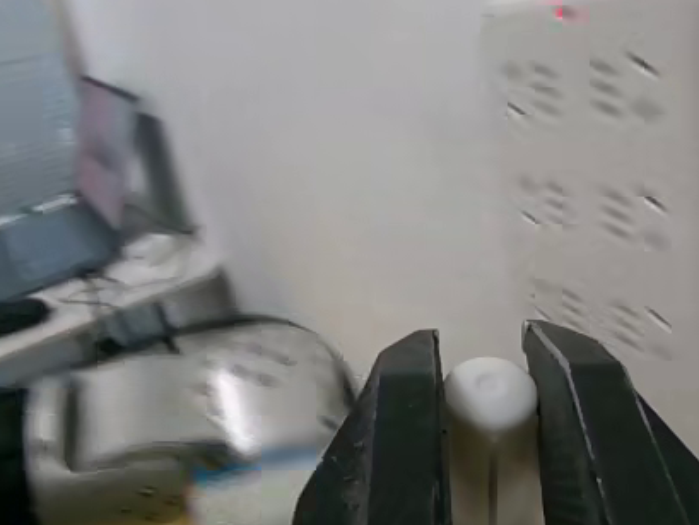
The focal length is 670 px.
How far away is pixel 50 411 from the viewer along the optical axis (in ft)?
0.87

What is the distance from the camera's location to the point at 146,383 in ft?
0.89

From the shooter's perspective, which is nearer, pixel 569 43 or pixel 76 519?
pixel 569 43

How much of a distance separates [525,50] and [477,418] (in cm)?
14.5

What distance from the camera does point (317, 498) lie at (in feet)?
0.22

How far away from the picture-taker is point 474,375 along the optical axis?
0.09 meters

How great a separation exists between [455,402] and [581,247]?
0.462ft

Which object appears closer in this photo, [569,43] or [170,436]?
[569,43]

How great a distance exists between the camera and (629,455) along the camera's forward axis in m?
0.07

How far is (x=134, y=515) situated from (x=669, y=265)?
21.7 cm

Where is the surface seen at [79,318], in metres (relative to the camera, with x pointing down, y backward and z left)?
(0.073, -0.899, 0.347)

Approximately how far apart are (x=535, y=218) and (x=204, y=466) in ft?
0.50

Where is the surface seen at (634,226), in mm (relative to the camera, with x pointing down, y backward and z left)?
(-11, -189, -84)

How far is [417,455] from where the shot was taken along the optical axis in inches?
2.64

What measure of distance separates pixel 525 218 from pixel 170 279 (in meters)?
0.77

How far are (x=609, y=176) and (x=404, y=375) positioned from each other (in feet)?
0.44

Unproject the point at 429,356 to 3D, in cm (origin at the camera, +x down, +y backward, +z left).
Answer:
(1.2, -8.4, -1.0)

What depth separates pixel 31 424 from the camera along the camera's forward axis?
26.2 centimetres

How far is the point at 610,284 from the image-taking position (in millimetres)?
205

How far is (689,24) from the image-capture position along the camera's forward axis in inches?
6.03
